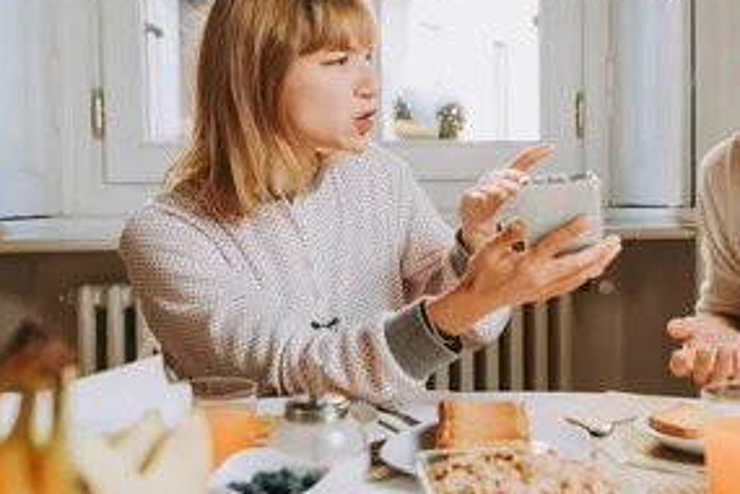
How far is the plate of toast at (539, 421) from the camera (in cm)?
106.7
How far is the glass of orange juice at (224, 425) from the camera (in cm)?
96.4
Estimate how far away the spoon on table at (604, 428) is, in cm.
119.0
